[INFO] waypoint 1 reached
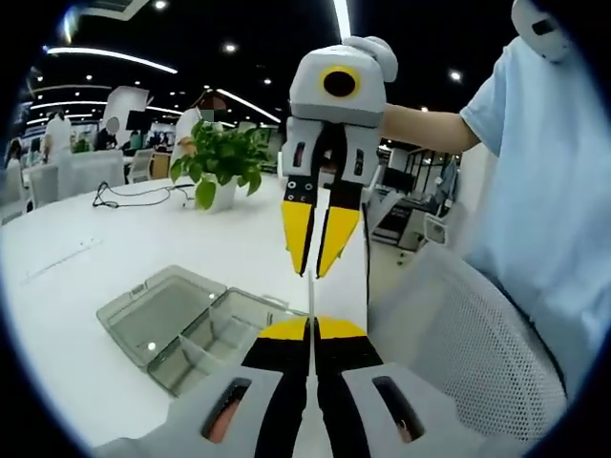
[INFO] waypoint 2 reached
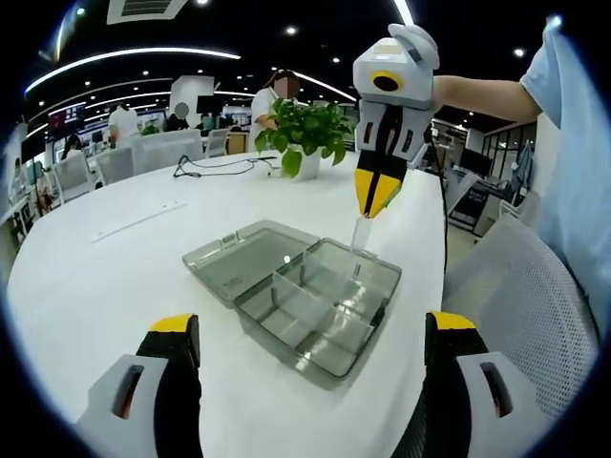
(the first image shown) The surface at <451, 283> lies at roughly 20.6 centimetres from the camera.
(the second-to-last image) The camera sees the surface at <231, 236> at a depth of 48.7 centimetres.
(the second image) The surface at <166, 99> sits 365.9 centimetres from the camera.
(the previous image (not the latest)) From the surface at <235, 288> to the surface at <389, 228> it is 329.0 centimetres.
